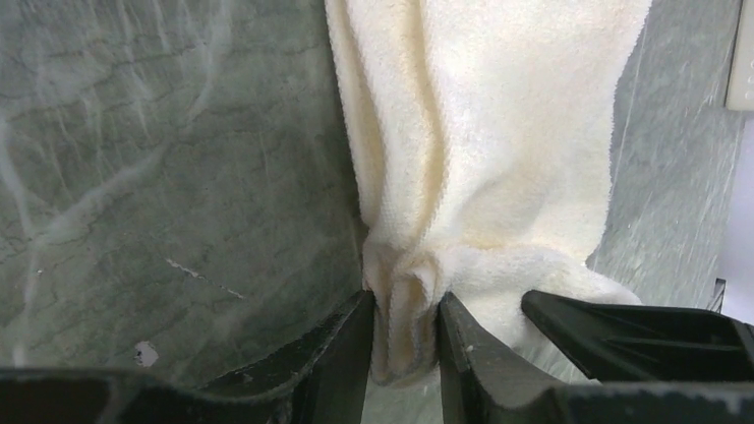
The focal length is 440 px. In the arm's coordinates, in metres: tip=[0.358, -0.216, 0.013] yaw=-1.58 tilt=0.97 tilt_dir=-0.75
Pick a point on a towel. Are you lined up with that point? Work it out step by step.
Towel: pixel (476, 78)
Where the gripper would land if lowered straight down: (379, 289)
Gap right in the image ≈ 0.024 m
Gap up in the image ≈ 0.072 m
Image right, in the arm's axes = (cos(yaw), sin(yaw)) = (cos(-1.58), sin(-1.58)) = (-0.009, -1.000)
Image up, in the arm's axes = (-sin(yaw), cos(yaw)) = (1.000, -0.009)
Move = gap right × image right + gap up × image up = 0.024 × (-0.009, -1.000) + 0.072 × (1.000, -0.009) = (0.072, -0.025) m
New position = tip + move = (0.358, -0.216) + (0.072, -0.025) = (0.430, -0.241) m
Distance to move = √(0.072² + (-0.025)²) = 0.076 m
Lined up (within 0.02 m)? 0.076 ≥ 0.02, so no
